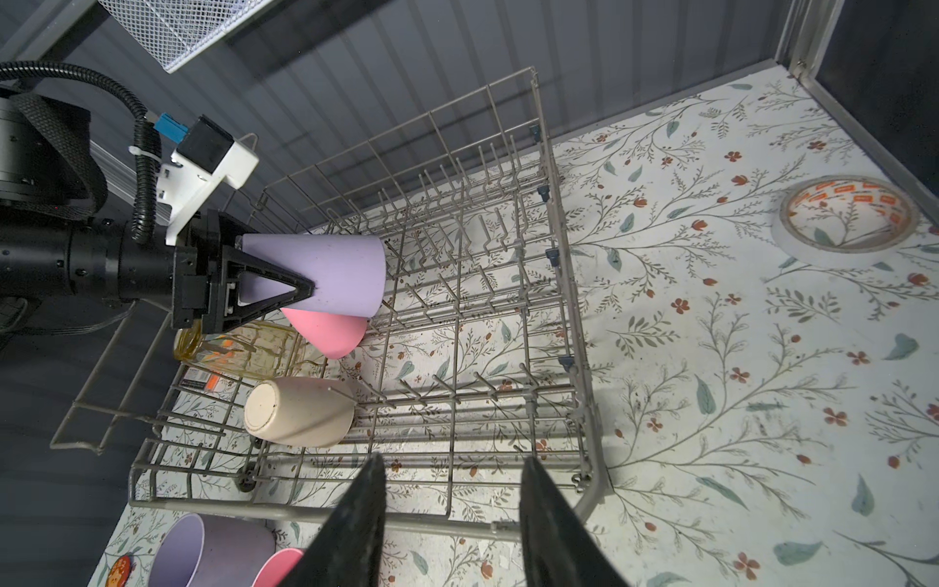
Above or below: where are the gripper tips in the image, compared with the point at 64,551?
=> The gripper tips appear above the point at 64,551 in the image.
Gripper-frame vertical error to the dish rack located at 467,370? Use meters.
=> Move 0.197 meters down.
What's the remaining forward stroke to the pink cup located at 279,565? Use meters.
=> I'd say 0.104 meters.
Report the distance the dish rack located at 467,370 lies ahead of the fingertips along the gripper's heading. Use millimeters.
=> Roughly 275 millimeters.
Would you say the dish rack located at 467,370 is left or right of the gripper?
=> I'm going with right.
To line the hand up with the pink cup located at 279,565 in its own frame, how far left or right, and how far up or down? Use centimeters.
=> It's 15.9 centimeters to the left and 26.8 centimeters down.
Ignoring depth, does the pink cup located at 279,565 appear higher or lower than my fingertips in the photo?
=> The pink cup located at 279,565 is lower in the photo.
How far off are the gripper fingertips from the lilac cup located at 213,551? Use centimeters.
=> approx 41.0 centimeters
